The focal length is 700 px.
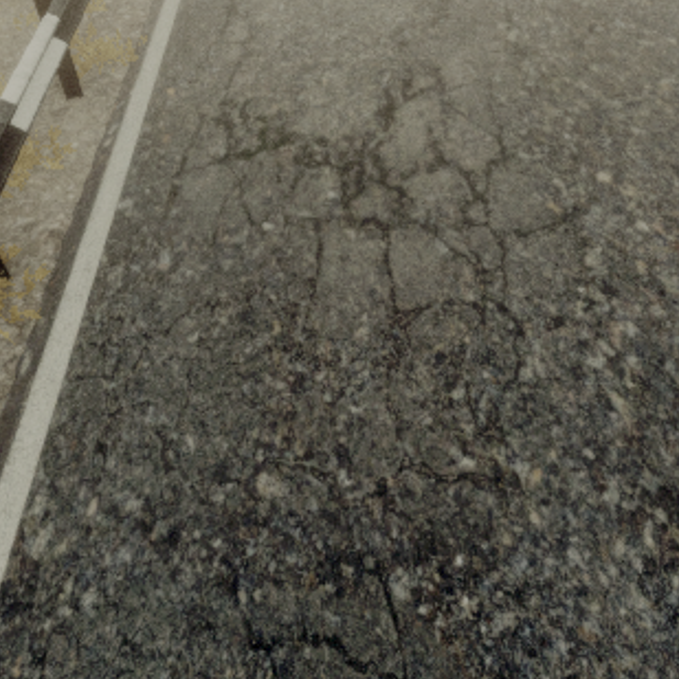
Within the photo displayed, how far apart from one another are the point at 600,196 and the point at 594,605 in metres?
2.32

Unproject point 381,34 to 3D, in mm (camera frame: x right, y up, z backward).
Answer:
(334, 2486, -5458)

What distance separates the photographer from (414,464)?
3287mm

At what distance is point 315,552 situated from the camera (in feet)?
10.1

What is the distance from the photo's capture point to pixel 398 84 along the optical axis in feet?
16.5

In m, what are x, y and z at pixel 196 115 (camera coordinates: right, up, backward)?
(-1.07, 1.67, -4.94)

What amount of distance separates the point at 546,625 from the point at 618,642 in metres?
0.25

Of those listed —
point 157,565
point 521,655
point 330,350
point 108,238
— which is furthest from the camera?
point 108,238

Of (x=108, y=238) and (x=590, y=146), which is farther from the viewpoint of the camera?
(x=590, y=146)

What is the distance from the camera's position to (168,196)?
442 centimetres

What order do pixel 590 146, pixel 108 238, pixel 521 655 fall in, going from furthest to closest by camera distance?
pixel 590 146, pixel 108 238, pixel 521 655

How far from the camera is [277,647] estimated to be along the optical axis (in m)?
2.88

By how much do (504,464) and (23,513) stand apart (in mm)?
2153

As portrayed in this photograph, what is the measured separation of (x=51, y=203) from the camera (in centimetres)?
462

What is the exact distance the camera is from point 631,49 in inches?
204

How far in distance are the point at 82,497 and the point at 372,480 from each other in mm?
1311

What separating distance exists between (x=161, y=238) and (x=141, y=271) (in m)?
0.28

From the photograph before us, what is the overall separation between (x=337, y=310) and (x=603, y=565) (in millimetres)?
1627

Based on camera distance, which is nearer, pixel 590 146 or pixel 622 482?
pixel 622 482

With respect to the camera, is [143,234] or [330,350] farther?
[143,234]

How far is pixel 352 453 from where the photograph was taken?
3325 mm

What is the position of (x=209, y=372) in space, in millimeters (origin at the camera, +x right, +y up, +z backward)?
(-675, -151, -3604)

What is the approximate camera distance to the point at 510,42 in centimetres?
530
